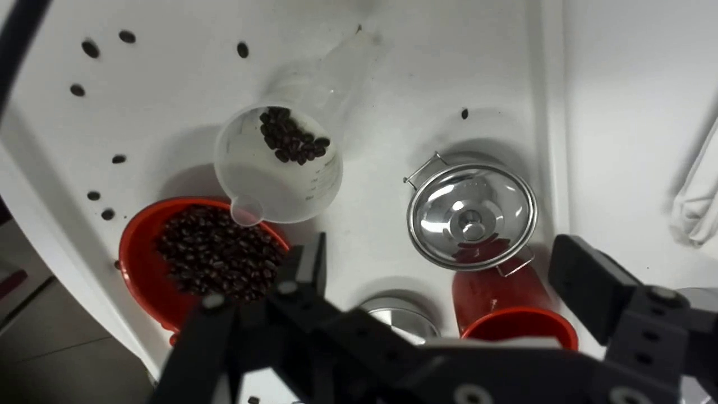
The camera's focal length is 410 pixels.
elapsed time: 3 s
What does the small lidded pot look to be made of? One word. Metal
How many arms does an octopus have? Eight arms
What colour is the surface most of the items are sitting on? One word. White
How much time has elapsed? 3 seconds have elapsed.
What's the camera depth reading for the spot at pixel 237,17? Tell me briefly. Looks like 298 millimetres.
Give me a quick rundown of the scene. The camera looks down past a black gripper at a white work surface. There's a red bowl full of dark beans, a translucent measuring jug with some beans in it, a shiny lidded pot and a red cup. A few loose beans are scattered around on the left.
